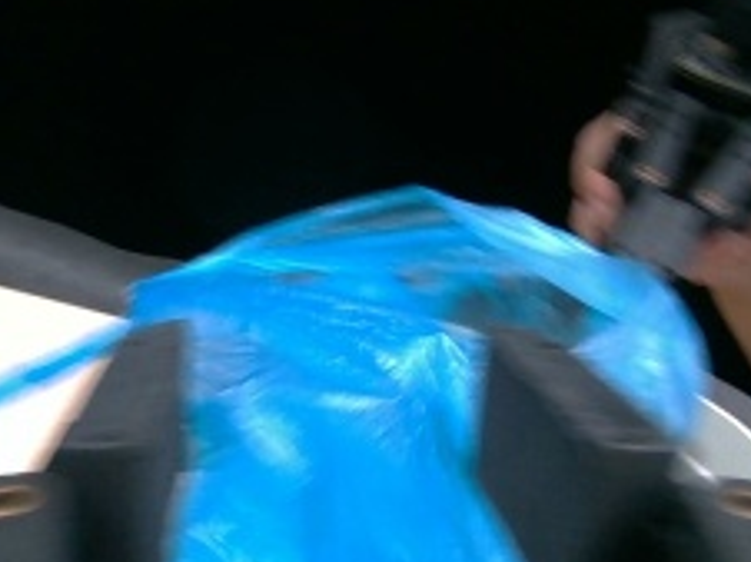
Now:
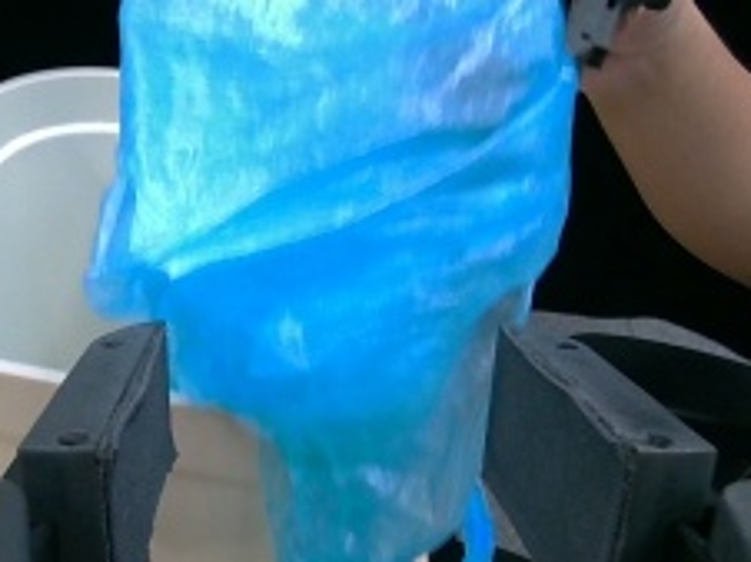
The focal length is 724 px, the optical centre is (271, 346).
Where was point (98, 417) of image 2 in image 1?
on the gripper
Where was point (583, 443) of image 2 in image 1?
on the gripper
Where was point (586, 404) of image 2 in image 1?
on the gripper
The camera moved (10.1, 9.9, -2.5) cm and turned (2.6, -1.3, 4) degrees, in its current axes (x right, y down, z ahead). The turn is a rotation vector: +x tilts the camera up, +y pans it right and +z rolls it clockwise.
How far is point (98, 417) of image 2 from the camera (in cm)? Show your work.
Same point in image 1: it moves with the camera, so can't triangulate
Estimated depth ≈ 8.1 cm
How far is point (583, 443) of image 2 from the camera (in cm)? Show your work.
Same point in image 1: it moves with the camera, so can't triangulate
Estimated depth ≈ 8.1 cm
